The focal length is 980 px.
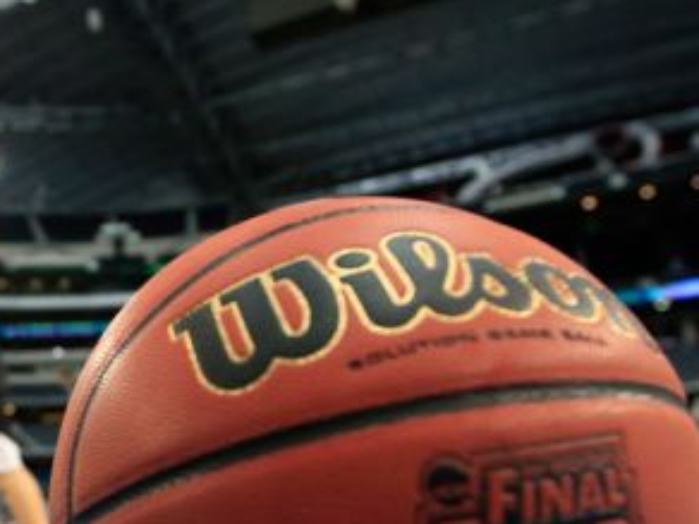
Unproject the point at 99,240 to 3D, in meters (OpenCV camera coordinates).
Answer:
(-8.62, -0.73, 32.65)

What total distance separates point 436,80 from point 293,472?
2498 cm

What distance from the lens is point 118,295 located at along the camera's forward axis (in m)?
31.3

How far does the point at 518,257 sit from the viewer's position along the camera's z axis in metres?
1.14

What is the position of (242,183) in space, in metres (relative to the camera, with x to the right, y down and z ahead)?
(-3.04, -2.20, 27.12)

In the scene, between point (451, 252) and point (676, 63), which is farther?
point (676, 63)

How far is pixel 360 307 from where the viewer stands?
3.38ft

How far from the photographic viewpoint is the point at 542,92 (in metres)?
27.0

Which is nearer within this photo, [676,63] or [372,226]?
[372,226]

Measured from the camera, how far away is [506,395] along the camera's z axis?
100 centimetres

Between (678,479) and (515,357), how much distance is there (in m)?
0.24

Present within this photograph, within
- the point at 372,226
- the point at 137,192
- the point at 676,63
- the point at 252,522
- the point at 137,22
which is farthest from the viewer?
the point at 137,192

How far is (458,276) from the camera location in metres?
1.07

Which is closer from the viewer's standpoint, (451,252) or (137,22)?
(451,252)

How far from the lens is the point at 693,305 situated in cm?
3342

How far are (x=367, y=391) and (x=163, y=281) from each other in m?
0.35

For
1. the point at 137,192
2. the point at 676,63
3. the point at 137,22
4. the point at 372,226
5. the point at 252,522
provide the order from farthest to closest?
the point at 137,192 → the point at 676,63 → the point at 137,22 → the point at 372,226 → the point at 252,522

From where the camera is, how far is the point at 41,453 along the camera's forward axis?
28.0 metres

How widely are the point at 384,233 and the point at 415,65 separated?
2375 cm

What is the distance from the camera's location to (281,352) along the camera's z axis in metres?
1.00

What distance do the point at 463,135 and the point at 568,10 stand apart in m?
6.83

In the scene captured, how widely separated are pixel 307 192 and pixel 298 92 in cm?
539

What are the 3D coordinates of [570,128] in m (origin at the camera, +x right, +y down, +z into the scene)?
(6.17, -3.82, 29.18)
